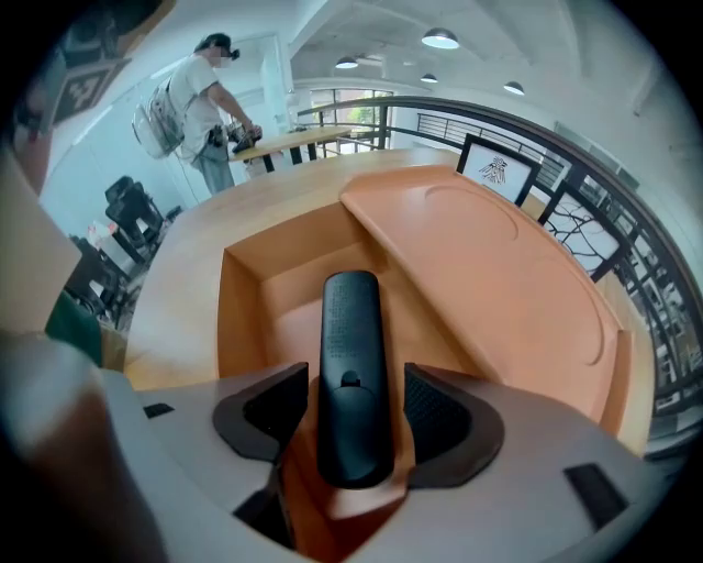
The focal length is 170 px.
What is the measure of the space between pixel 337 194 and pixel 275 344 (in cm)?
27.0

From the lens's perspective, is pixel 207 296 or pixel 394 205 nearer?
pixel 394 205

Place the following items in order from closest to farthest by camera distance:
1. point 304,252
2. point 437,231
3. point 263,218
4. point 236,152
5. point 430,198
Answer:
point 437,231 < point 430,198 < point 304,252 < point 263,218 < point 236,152

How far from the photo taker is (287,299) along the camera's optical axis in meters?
0.152

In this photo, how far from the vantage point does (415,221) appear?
4.29 inches

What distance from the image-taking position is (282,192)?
0.305 m

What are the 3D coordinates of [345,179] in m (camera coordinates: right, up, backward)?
(-0.015, 0.221, -0.321)

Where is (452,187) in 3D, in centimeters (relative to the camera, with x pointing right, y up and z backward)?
(9.9, 9.5, -13.7)

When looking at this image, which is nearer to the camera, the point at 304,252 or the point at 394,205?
the point at 394,205

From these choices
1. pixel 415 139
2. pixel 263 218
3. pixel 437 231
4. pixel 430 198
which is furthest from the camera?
pixel 415 139

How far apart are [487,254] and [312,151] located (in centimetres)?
158.2

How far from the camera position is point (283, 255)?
157 mm

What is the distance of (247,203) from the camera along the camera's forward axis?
0.966 feet

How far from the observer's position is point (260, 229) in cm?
23.5

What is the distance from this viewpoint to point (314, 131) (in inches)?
39.60

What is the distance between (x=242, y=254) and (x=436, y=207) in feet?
0.567

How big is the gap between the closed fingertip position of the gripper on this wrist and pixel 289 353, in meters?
0.052

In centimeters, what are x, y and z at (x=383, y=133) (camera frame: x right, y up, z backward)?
(26.0, 123.6, -108.6)

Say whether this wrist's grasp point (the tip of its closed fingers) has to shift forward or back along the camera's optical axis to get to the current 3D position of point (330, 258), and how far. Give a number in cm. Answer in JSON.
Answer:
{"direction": "forward", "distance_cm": 7.1}

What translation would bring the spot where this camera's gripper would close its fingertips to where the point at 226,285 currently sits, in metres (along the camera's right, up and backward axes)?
(-0.089, 0.051, -0.003)

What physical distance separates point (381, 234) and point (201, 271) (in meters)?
0.257

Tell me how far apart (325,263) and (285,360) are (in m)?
0.102

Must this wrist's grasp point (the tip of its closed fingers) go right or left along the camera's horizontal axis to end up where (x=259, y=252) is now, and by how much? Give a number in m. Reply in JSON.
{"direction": "left", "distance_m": 0.080}

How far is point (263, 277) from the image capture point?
163 millimetres

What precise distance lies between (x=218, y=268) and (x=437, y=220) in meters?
0.264

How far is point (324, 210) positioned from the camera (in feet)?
0.461

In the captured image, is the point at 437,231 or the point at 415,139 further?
the point at 415,139
